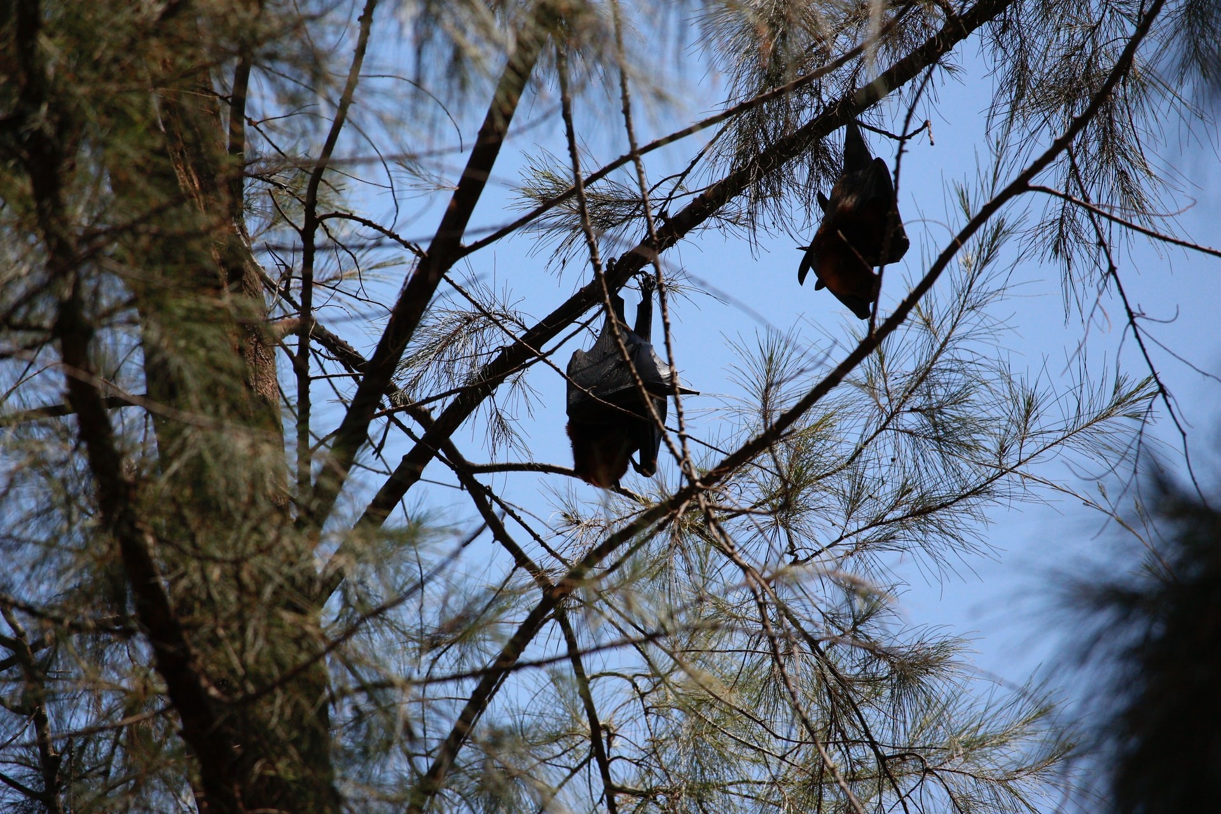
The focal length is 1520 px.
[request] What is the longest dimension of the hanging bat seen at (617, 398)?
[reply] 0.30 metres
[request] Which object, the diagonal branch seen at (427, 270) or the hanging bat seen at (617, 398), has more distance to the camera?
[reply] the hanging bat
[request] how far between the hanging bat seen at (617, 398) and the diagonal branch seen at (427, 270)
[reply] 0.49 metres
